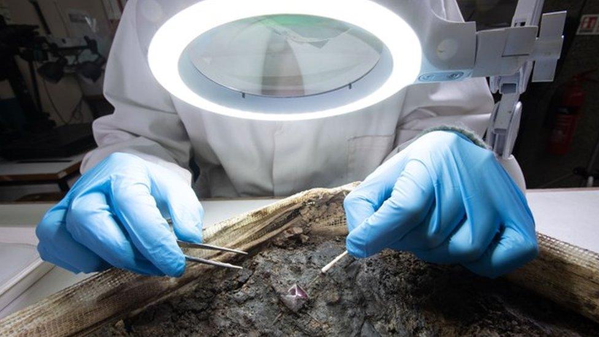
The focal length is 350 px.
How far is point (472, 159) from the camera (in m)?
0.257
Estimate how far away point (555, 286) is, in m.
0.239
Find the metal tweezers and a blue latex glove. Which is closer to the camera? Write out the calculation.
Metal tweezers: pixel (211, 248), depth ≈ 26.9 cm
Blue latex glove: pixel (443, 207), depth ≈ 24.3 cm
Comparison: 24.3 < 26.9
Answer: blue latex glove
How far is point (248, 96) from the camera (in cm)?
20.6
